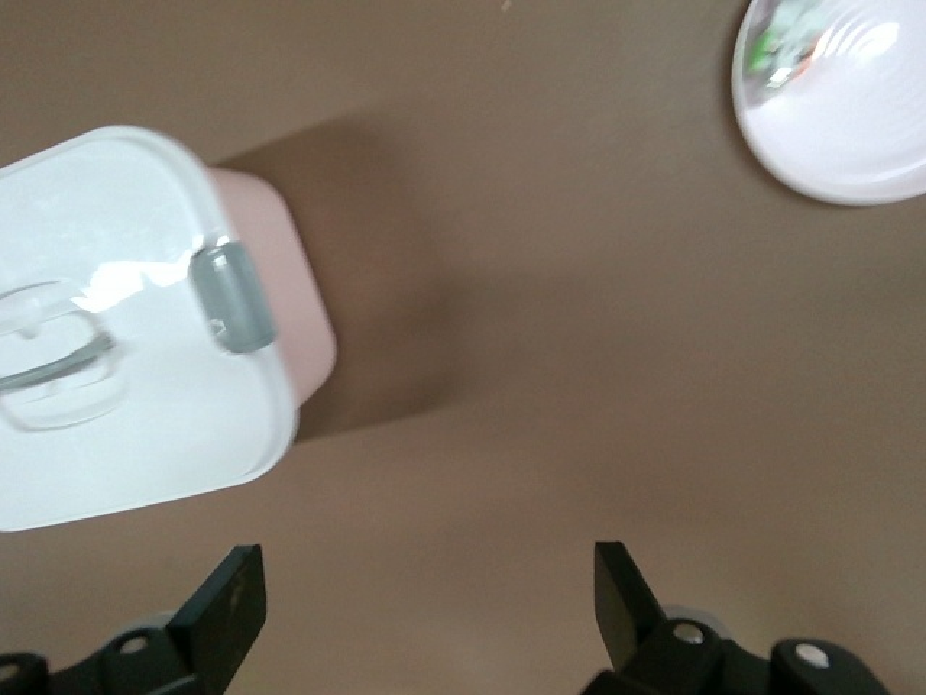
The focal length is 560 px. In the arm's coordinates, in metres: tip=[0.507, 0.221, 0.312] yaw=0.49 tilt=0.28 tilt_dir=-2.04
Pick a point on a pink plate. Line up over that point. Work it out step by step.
Pink plate: at (854, 116)
Going straight down, the gripper lands at: (536, 319)
Error right in the picture ≈ 0.212 m
Error up in the picture ≈ 0.150 m
Picture right, in the arm's axes = (cos(yaw), sin(yaw)) = (cos(0.49), sin(0.49)) = (0.882, 0.471)
Picture up, in the arm's axes = (-sin(yaw), cos(yaw)) = (-0.471, 0.882)
Move = error right · picture right + error up · picture up = 0.212 · (0.882, 0.471) + 0.150 · (-0.471, 0.882) = (0.116, 0.232) m
Target = tip + move = (0.507, 0.221) + (0.116, 0.232) = (0.623, 0.453) m
Length of the move = √(0.116² + 0.232²) = 0.259 m
Already lined up (within 0.02 m)? 0.259 ≥ 0.02, so no
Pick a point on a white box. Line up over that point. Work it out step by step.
White box: at (116, 362)
Going straight down, the gripper lands at: (536, 319)
Error right in the picture ≈ -0.259 m
Error up in the picture ≈ -0.003 m
Picture right, in the arm's axes = (cos(yaw), sin(yaw)) = (cos(0.49), sin(0.49)) = (0.882, 0.471)
Picture up, in the arm's axes = (-sin(yaw), cos(yaw)) = (-0.471, 0.882)
Move = error right · picture right + error up · picture up = -0.259 · (0.882, 0.471) + (-0.003) · (-0.471, 0.882) = (-0.227, -0.125) m
Target = tip + move = (0.507, 0.221) + (-0.227, -0.125) = (0.280, 0.096) m
Length of the move = √((-0.227)² + (-0.125)²) = 0.259 m
Already lined up (within 0.02 m)? 0.259 ≥ 0.02, so no
